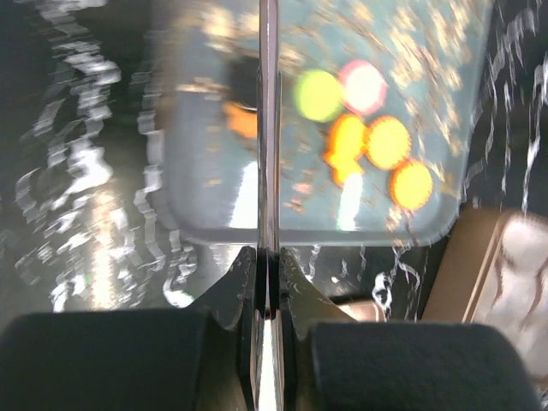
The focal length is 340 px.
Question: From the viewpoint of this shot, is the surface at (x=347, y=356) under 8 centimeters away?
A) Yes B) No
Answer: A) Yes

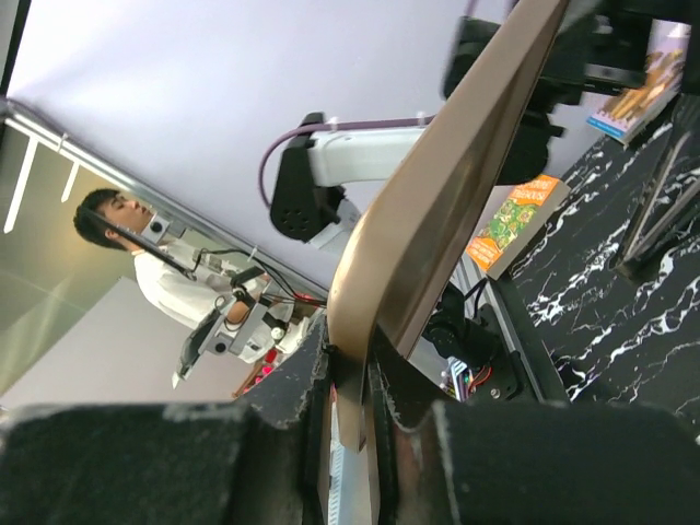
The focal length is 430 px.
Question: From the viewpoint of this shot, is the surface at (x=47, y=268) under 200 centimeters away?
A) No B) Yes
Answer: A) No

